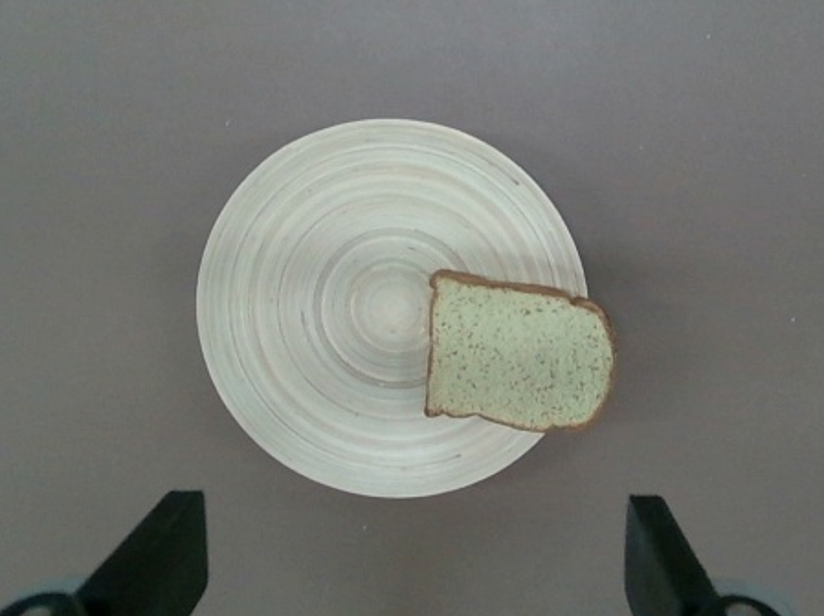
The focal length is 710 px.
What side-to-side motion aligns the claw with the bread located at (522, 352)? A rough figure will do. Tell me briefly.
=> 2 inches to the right, approximately.
I'm trying to aim at the plate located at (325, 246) — tell me the sideways and up/down shift. A rough figure will do. Tell me briefly.
=> Translate 4 inches to the left and 1 inch up.
Tell me how much farther the gripper must advance to line up with the plate. A rough figure will do. Tell me briefly.
=> That'd be 15 inches.
